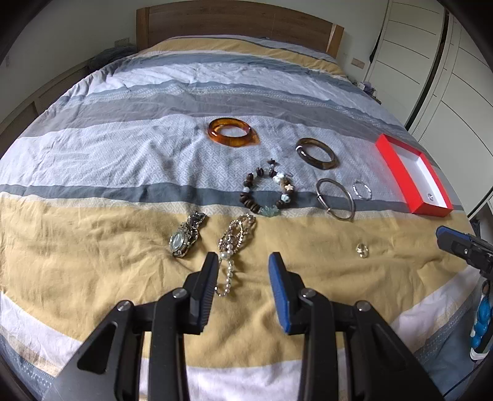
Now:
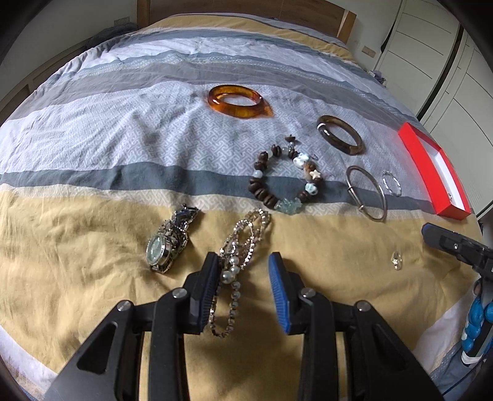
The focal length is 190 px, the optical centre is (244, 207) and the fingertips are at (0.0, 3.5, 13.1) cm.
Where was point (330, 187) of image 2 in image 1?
[301, 196]
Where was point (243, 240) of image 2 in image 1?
[235, 233]
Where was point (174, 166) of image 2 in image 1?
[187, 185]
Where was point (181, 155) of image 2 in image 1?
[191, 177]
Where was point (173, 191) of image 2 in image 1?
[187, 203]
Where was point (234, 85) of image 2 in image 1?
[228, 118]
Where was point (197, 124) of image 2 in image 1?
[201, 153]
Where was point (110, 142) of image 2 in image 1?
[135, 167]
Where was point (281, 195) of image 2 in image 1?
[262, 204]
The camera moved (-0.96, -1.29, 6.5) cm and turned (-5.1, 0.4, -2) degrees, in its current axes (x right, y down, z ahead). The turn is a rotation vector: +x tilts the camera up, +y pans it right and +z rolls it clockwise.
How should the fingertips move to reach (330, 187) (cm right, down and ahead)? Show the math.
In image 1: (301, 196)
Lens distortion: too large to triangulate
Depth ~ 16.7 cm
Right of the camera ~ 8.3 cm
Down from the camera ~ -1.9 cm
From the fingertips = (right, down, depth) - fingertips = (8.3, -1.9, 16.7) - (0.0, 3.5, 13.1) = (8.3, -5.4, 3.6) cm
Would the fingertips close on that exact spot? no
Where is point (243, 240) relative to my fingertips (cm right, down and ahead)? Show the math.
In image 1: (235, 233)
Lens distortion: small
Corrected for the turn = (235, 233) rotated by (5.1, -0.4, 2) degrees = (233, 216)
Parallax in y = 216 - 240 = -24 px
Pixels from centre = 216 - 207 = 9 px
Depth = (focal length * move down - pixels from centre * move ahead) / parallax = (190 * (-1.29) - 9 * 6.5) / (-24) = (-245.1 - 58.5) / (-24) = -303.6 / (-24) = 12.7 cm
Right of the camera = (x - centre x) * depth / focal length = (243 - 244) * 12.7 / 190 = -0.1 cm
Down from the camera = (y - centre y) * depth / focal length = (240 - 207) * 12.7 / 190 = 2.2 cm
From the fingertips = (right, down, depth) - fingertips = (-0.1, 2.2, 12.7) - (0.0, 3.5, 13.1) = (-0.1, -1.3, -0.4) cm
Would the fingertips close on that exact spot? maybe
